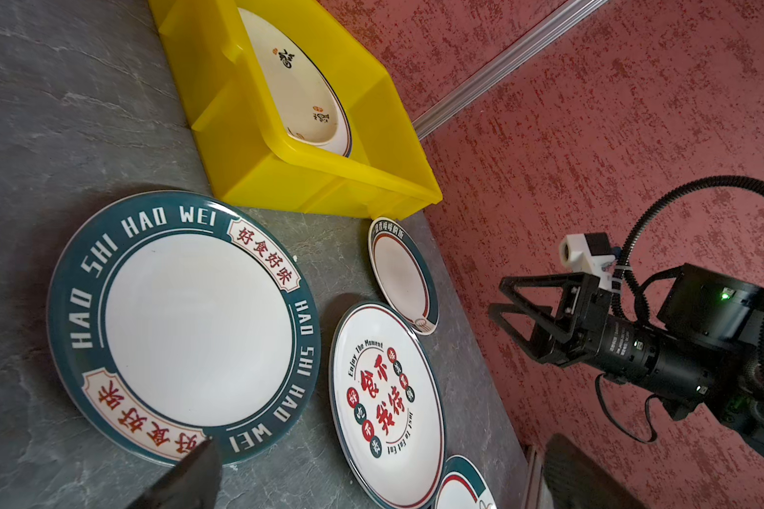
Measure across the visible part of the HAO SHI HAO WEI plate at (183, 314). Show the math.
True span ≈ 17.9 cm
Edge pixels: (48, 327), (318, 327)
Span in the image = 318 - 48 = 270 px
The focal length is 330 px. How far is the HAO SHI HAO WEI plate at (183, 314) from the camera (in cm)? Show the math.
Depth = focal length · true span / span in the image = 330 · 17.9 / 270 = 21.9 cm
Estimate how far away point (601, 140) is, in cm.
65.7
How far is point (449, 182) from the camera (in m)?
0.81
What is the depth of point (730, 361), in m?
0.28
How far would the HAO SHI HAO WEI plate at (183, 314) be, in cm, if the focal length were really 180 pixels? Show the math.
Depth = focal length · true span / span in the image = 180 · 17.9 / 270 = 11.9 cm
